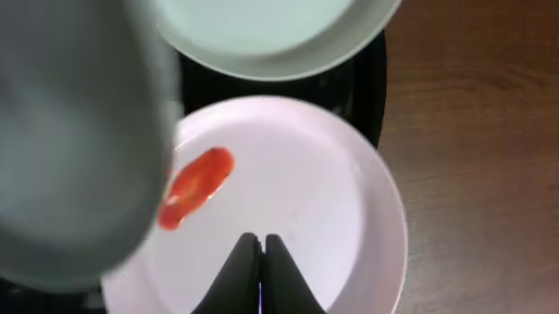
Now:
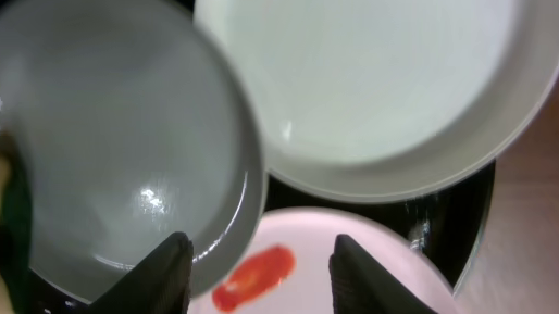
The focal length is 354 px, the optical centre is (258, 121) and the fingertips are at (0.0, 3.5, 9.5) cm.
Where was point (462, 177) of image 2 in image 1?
[359, 49]
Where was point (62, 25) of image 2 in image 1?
out of view
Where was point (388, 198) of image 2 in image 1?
[309, 75]
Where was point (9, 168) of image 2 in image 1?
out of view
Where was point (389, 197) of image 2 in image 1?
[309, 74]
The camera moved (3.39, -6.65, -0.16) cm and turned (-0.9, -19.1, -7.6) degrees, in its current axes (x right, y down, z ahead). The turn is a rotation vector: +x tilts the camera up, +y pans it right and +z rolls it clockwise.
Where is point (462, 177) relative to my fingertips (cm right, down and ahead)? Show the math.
In image 1: (359, 49)
Lens distortion: small
Without the rotation = (359, 49) rotated by (0.9, 19.1, 7.6) degrees = (518, 55)
Disparity in y = 55 - 177 = -122 px
Pixels from centre = 55 - 121 = -66 px
Depth = (focal length * move down - pixels from centre * move ahead) / disparity = (354 * (-6.65) - (-66) * (-0.16)) / (-122) = (-2354.1 - 10.56) / (-122) = -2364.66 / (-122) = 19.4 cm
Right of the camera = (x - centre x) * depth / focal length = (462 - 258) * 19.4 / 354 = 11.2 cm
Down from the camera = (y - centre y) * depth / focal length = (177 - 121) * 19.4 / 354 = 3.1 cm
From the fingertips = (right, down, depth) - fingertips = (11.2, 3.1, 19.4) - (0.0, 3.5, 9.5) = (11.2, -0.4, 9.9) cm
Between the fingers? no
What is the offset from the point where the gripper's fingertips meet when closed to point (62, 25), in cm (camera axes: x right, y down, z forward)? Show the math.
In image 1: out of view, so can't triangulate
Estimated depth ≈ 20.7 cm
Right of the camera ≈ -11.6 cm
Down from the camera ≈ -5.7 cm
From the fingertips = (right, down, depth) - fingertips = (-11.6, -5.7, 20.7) - (0.0, 3.5, 9.5) = (-11.6, -9.2, 11.2) cm
Between the fingers? no
